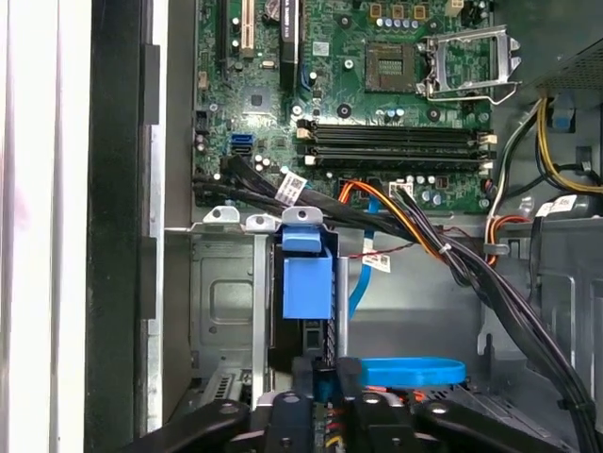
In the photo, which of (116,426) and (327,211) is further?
(327,211)

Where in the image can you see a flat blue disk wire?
[415, 371]

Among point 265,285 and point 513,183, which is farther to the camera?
point 513,183

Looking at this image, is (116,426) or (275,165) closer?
(116,426)

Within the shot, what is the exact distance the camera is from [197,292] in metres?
0.305

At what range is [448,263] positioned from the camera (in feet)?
0.826

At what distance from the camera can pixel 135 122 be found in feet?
0.460

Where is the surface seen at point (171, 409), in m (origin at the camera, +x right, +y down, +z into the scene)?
(-0.078, 0.109, 0.228)

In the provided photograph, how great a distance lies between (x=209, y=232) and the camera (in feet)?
0.544

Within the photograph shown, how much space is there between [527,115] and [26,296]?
44.2cm

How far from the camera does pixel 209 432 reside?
98mm

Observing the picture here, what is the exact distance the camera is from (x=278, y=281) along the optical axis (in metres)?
0.161

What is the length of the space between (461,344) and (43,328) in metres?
0.353

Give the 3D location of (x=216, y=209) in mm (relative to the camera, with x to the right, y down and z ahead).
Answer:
(-35, -9, 157)

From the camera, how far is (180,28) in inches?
9.83

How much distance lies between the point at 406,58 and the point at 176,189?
0.700 feet

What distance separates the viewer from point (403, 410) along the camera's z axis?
0.357 feet

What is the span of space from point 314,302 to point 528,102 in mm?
277
